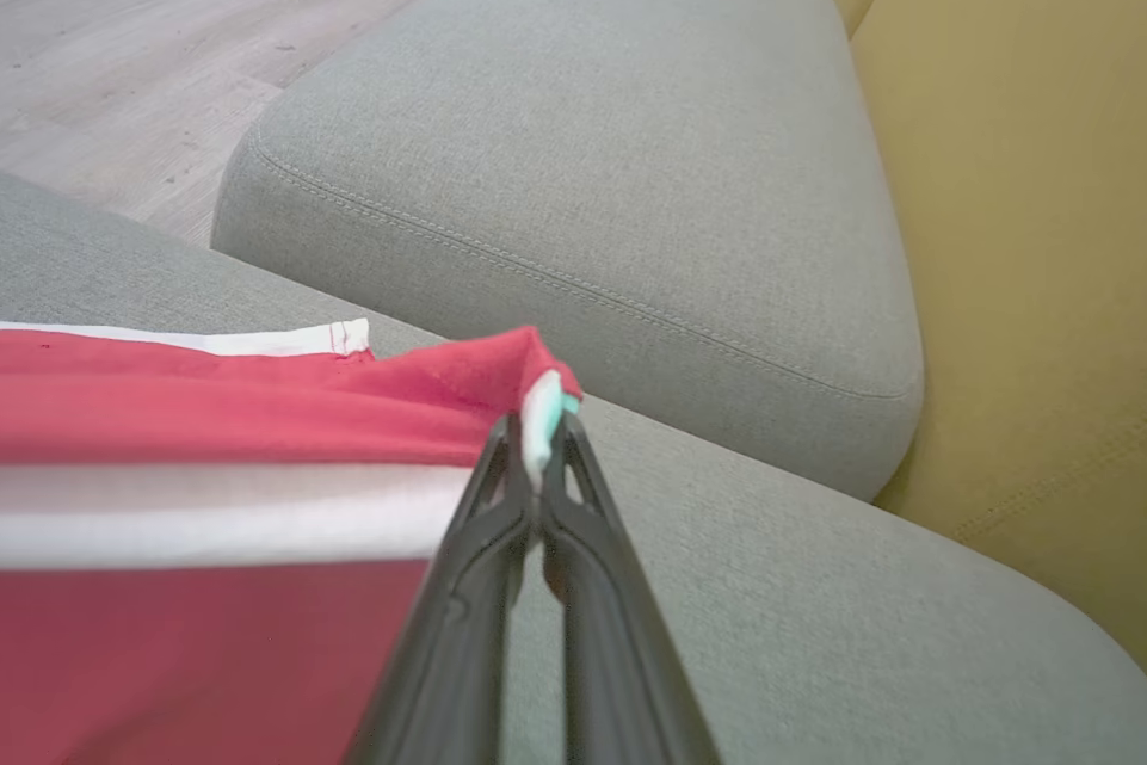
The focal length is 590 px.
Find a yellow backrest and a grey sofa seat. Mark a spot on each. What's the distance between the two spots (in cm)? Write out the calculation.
Yellow backrest: at (1071, 41), depth ~ 46.4 cm
Grey sofa seat: at (572, 160), depth ~ 43.9 cm
Offset in the image plane ~ 43.2 cm
Depth offset = 46.4 - 43.9 = 2.5 cm
Distance = sqrt(offset in the image plane**2 + depth offset**2) = sqrt(43.2**2 + 2.5**2) = 43.3 cm
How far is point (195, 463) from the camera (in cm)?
16.3
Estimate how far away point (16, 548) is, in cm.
15.2
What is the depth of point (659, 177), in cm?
45.2
